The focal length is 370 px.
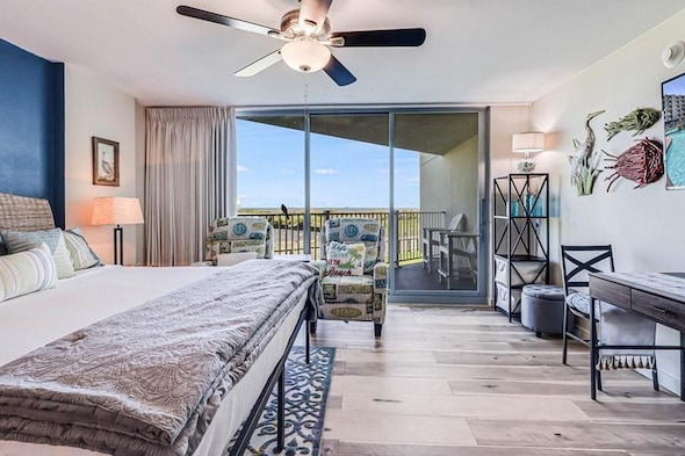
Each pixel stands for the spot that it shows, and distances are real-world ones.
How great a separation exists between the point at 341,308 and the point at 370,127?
2622 millimetres

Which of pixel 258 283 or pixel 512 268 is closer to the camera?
pixel 258 283

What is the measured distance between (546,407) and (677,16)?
2.77 m

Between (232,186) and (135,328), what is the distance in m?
3.78

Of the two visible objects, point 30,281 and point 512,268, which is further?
point 512,268

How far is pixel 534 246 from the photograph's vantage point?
14.7 feet

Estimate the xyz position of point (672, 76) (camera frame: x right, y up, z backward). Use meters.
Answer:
(2.28, 1.05, -2.55)

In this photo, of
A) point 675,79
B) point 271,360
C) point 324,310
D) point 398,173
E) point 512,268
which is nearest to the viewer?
point 271,360

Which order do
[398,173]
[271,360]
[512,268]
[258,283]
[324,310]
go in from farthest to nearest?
[398,173] → [512,268] → [324,310] → [258,283] → [271,360]

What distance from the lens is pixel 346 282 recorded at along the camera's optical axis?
3.53 meters

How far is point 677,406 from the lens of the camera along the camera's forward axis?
2.31 m

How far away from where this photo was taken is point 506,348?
3.25 meters

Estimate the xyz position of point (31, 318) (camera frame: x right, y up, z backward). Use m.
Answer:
(-1.36, -0.40, -1.59)

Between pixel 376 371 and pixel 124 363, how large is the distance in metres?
2.18

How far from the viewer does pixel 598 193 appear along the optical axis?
10.9 feet

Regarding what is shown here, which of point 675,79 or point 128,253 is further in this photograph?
point 128,253

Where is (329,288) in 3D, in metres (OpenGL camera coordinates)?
(-0.13, -0.58, -3.48)

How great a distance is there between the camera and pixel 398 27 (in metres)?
2.68

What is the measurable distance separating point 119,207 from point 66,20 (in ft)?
5.31

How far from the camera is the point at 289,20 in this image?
2.21m

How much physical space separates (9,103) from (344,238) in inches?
127

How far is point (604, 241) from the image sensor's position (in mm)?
3247

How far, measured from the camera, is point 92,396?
2.43 feet
